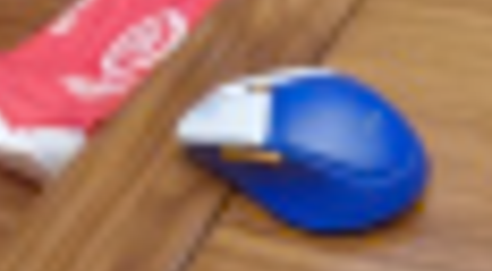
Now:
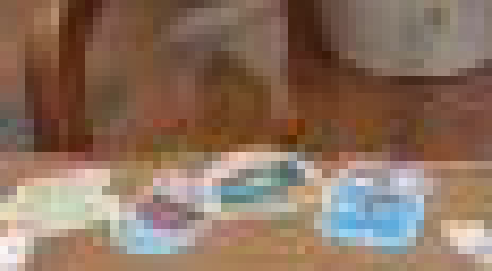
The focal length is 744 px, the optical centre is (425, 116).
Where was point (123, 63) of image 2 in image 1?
out of view
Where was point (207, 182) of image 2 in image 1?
out of view
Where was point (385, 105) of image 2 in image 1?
out of view
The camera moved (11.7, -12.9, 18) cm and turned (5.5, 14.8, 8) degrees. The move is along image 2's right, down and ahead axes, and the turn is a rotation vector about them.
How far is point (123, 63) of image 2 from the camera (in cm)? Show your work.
In image 1: out of view, so can't triangulate
Estimated depth ≈ 131.5 cm
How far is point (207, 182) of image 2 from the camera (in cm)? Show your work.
In image 1: out of view, so can't triangulate
Estimated depth ≈ 38.4 cm
